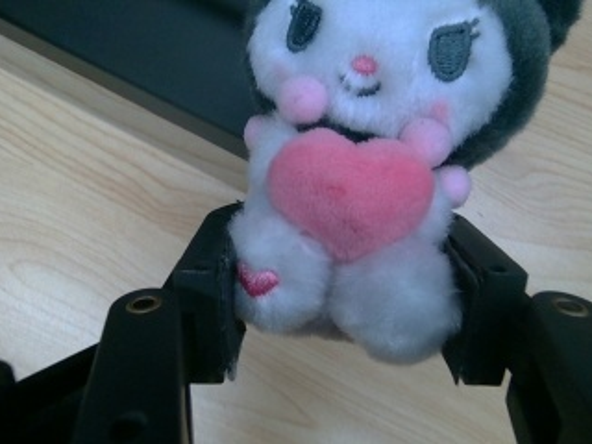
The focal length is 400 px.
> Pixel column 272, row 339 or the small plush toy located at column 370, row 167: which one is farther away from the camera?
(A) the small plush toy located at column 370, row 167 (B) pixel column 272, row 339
B
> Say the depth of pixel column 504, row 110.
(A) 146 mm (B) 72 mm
B
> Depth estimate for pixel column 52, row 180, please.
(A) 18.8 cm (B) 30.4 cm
A
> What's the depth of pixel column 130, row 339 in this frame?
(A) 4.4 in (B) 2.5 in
B
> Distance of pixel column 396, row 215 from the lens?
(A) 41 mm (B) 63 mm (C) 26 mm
B
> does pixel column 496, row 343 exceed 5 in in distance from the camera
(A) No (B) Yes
A
